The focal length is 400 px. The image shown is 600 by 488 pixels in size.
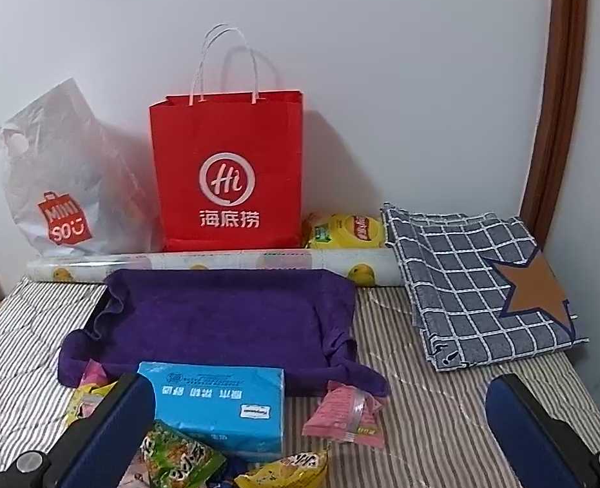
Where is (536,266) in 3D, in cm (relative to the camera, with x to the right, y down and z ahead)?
(38.6, 3.3, 56.6)

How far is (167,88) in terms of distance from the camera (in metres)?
0.623

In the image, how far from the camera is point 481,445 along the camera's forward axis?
351mm

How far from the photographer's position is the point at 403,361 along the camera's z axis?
0.473 meters

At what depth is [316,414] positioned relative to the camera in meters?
0.346

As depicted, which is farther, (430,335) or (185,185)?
(185,185)

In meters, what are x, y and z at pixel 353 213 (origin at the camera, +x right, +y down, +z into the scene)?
(0.100, -0.058, 0.739)

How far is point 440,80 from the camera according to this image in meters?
0.621

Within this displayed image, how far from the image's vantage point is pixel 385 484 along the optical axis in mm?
320

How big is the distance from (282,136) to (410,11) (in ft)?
1.034

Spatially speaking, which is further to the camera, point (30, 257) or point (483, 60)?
point (30, 257)

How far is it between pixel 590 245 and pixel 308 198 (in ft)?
1.711

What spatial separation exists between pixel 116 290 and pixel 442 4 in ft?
2.290

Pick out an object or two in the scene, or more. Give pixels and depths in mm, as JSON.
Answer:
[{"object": "printed roll", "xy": [212, 260], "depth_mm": 592}, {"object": "pink packet", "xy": [344, 412], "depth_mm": 343}, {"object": "blue checked cloth", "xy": [470, 292], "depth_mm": 537}, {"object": "yellow triangular foil packet", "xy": [286, 487], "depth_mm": 281}]

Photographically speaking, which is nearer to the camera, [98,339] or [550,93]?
[98,339]

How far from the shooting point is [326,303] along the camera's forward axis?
0.532 m

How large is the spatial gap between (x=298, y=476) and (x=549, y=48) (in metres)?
0.784

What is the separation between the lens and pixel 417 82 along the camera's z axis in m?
0.625
